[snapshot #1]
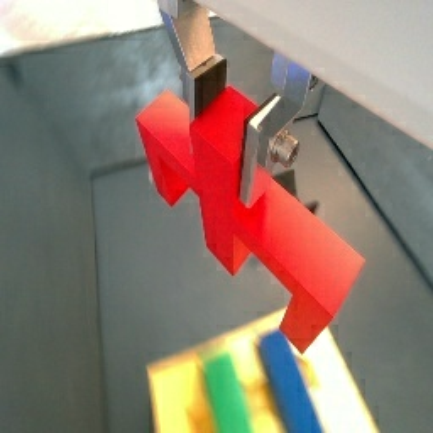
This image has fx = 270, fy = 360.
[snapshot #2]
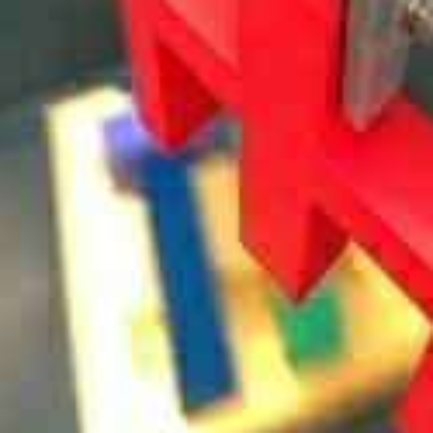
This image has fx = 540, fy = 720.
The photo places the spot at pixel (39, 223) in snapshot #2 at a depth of 0.482 meters.
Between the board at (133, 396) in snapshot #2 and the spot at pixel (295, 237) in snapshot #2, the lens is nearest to the spot at pixel (295, 237) in snapshot #2.
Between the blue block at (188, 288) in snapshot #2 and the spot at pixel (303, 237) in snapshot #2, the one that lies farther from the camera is the blue block at (188, 288) in snapshot #2.
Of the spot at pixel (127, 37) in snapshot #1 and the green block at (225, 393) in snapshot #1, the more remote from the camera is the spot at pixel (127, 37) in snapshot #1.
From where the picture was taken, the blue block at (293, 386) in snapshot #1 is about 0.295 meters away.
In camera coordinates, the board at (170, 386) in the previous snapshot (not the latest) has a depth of 0.317 meters.
